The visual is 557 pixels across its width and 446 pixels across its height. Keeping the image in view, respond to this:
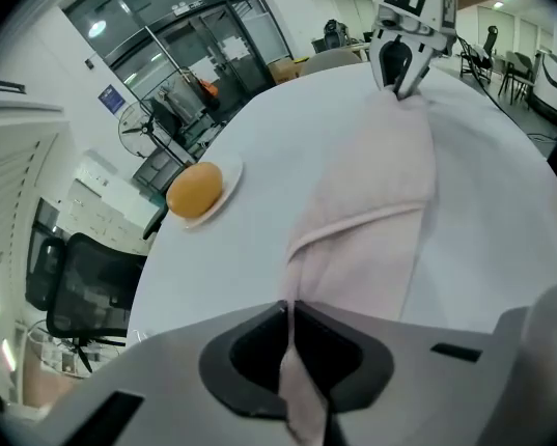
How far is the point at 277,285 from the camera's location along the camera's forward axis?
0.424 ft

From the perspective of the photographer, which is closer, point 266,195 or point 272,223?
point 272,223

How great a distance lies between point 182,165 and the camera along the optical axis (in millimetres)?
2352

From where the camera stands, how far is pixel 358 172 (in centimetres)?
13.9

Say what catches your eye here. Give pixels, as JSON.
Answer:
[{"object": "standing fan", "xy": [135, 124]}]

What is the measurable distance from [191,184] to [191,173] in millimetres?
18

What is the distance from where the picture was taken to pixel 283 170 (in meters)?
0.203

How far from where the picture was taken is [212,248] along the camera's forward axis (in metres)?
0.190

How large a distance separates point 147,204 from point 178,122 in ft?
5.014

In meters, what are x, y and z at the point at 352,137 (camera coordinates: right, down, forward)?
(0.094, -0.112, 0.176)

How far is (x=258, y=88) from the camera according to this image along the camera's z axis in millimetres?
2955

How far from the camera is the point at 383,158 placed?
0.442ft

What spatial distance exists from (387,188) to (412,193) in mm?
24

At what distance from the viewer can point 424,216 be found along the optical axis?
10.5 centimetres

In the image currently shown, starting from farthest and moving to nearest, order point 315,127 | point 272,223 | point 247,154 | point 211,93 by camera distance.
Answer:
point 211,93, point 247,154, point 315,127, point 272,223

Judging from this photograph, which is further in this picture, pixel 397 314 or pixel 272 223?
pixel 272 223

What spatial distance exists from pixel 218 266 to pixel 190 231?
102 millimetres

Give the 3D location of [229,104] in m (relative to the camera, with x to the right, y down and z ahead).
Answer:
(-1.063, -2.523, 2.822)
